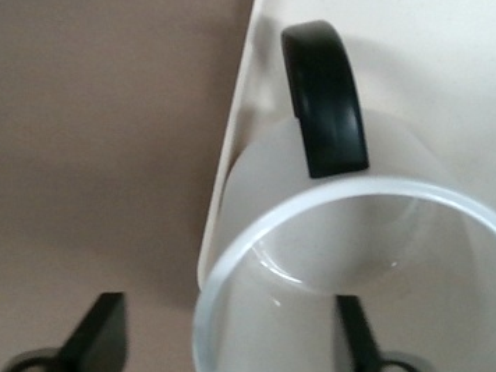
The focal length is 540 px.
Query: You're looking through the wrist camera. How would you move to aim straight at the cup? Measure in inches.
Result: Needs 3.1 inches right and 0.3 inches up to point at the cup.
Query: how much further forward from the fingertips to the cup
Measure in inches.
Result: 1.3 inches forward.
